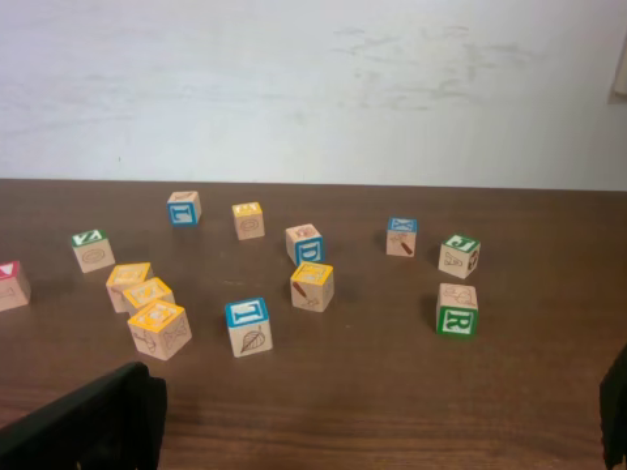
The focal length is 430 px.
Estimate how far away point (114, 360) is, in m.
0.324
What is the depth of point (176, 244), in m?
0.474
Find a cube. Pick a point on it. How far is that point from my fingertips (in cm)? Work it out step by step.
Where the fingertips would meet: at (359, 389), depth ≈ 9.5 cm
Cube: at (160, 327), depth ≈ 31.4 cm
Forward = object depth - fingertip depth = 31.4 - 9.5 = 21.9 cm
Right of the fingertips ≈ -14.9 cm
Down from the fingertips ≈ 3.5 cm
Straight-line distance = sqrt(forward^2 + right^2 + down^2) = sqrt(21.9^2 + (-14.9)^2 + 3.5^2) = 26.7 cm
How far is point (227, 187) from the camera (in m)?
0.616
